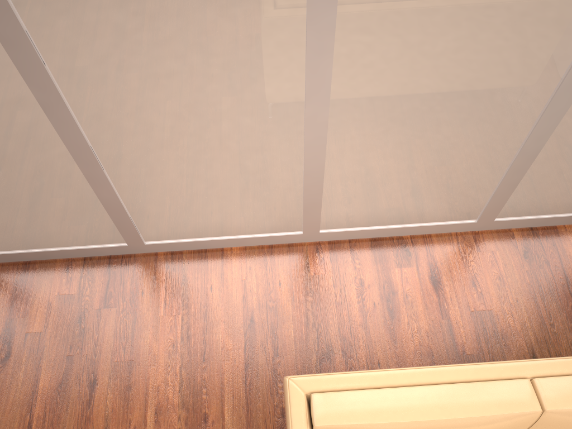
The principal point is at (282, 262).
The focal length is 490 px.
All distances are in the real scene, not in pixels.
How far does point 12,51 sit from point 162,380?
5.48 feet

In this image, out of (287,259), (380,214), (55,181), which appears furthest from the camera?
(287,259)

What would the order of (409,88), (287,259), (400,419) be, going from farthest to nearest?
(287,259), (409,88), (400,419)

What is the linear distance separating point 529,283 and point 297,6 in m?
2.07

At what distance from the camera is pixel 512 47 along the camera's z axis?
1790mm

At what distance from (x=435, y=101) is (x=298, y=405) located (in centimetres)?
132

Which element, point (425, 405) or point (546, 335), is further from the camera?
point (546, 335)

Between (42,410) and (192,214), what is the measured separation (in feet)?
4.22

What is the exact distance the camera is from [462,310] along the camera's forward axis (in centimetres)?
276

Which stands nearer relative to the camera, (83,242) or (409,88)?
(409,88)

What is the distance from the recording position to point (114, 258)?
297cm

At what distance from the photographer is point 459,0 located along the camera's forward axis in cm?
161

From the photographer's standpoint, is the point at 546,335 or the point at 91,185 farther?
the point at 546,335

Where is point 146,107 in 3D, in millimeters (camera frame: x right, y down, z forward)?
(-534, -609, 1940)

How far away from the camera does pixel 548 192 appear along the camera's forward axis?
8.71ft

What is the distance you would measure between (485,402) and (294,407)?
67cm

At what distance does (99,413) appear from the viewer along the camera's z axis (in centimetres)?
256

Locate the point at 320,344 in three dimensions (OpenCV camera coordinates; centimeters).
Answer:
(21, 45, 269)

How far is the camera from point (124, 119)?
6.52ft

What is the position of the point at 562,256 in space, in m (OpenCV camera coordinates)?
(1.65, -0.04, 2.90)

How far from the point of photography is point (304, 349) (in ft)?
8.80

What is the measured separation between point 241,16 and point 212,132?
0.56 metres

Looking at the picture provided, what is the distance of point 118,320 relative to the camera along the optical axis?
9.15 ft
